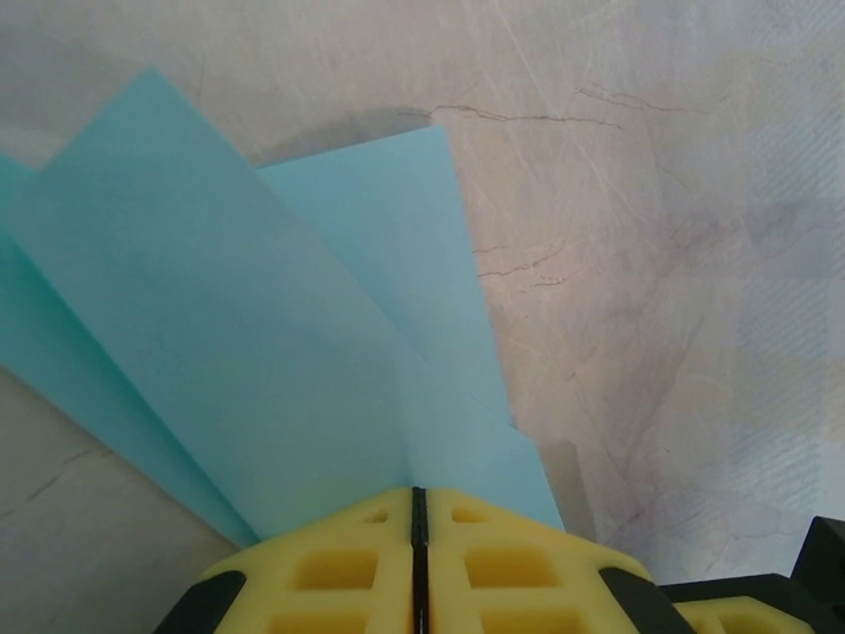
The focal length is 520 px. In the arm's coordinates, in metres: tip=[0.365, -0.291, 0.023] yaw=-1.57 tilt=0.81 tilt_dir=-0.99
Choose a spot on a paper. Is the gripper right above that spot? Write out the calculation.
Paper: at (264, 330)
Going straight down, the gripper lands at: (406, 509)
Error right in the picture: about -0.029 m
Error up in the picture: about 0.035 m
Picture right, in the arm's axes = (cos(yaw), sin(yaw)) = (cos(-1.57), sin(-1.57)) = (0.001, -1.000)
Picture up, in the arm's axes = (-sin(yaw), cos(yaw)) = (1.000, 0.001)
Move = error right * picture right + error up * picture up = -0.029 * (0.001, -1.000) + 0.035 * (1.000, 0.001) = (0.035, 0.029) m
Goal = tip + move = (0.365, -0.291) + (0.035, 0.029) = (0.400, -0.262) m
Length of the move = sqrt(0.035^2 + 0.029^2) = 0.045 m
Lined up (within 0.02 m)? 0.045 >= 0.02, so no
